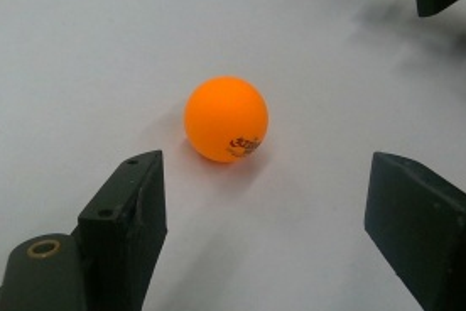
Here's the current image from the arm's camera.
1. Is the orange ball located at x=225, y=110 more than 90 mm wide, edge to edge? Return JSON.
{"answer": false}
2. Depth estimate for the orange ball located at x=225, y=110, please. Measure in mm. No need to be exact. Return JSON.
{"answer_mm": 162}
